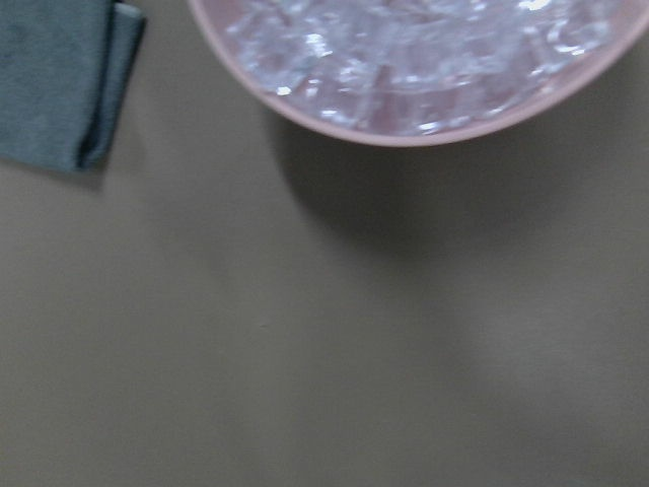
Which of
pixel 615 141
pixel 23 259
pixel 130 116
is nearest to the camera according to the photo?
pixel 615 141

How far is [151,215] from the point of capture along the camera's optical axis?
31.1 centimetres

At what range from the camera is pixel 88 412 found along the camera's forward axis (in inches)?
13.00

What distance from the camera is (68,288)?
32.8 centimetres

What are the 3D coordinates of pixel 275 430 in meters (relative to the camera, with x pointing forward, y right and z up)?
(0.302, -0.032, -0.121)

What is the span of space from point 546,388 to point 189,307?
0.734ft

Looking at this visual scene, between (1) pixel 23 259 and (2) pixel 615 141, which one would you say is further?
(1) pixel 23 259

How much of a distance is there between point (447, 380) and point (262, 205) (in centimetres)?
15.5

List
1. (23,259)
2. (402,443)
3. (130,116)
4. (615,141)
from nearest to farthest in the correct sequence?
1. (615,141)
2. (402,443)
3. (130,116)
4. (23,259)

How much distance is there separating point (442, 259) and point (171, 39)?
0.724ft

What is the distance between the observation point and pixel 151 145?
309mm

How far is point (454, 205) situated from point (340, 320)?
0.318ft

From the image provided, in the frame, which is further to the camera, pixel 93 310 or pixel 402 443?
pixel 93 310

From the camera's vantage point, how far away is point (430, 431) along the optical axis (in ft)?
0.92

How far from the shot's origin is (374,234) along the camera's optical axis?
0.924ft

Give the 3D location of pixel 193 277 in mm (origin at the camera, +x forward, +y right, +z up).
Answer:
(307, -87, -23)

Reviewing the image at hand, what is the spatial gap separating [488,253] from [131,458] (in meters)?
0.28

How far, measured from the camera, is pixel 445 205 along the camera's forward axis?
10.74 inches

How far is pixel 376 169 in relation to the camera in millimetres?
279

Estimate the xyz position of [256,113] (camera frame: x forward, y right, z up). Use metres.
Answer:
(0.293, -0.044, 0.081)

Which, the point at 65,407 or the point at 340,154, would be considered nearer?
the point at 340,154

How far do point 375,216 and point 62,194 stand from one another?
21.7cm

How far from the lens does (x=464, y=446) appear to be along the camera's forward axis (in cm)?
27.8
